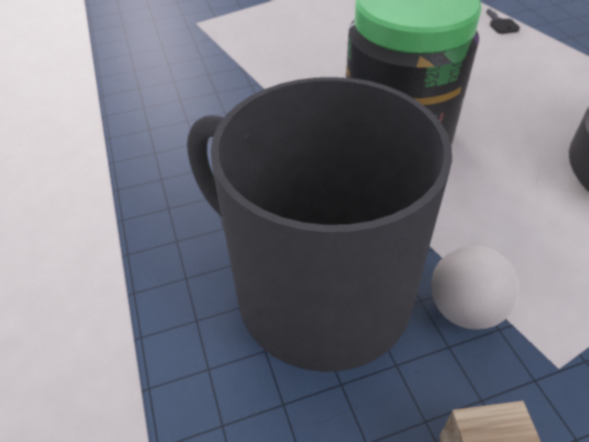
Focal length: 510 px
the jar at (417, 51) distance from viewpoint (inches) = 10.7
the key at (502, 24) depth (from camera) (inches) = 17.8
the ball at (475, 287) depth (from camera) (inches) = 8.9
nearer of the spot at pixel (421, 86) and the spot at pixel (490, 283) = spot at pixel (490, 283)
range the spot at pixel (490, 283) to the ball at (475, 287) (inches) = 0.3
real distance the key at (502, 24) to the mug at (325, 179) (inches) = 11.5
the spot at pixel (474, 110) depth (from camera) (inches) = 14.7
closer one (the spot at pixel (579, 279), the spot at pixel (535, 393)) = spot at pixel (535, 393)
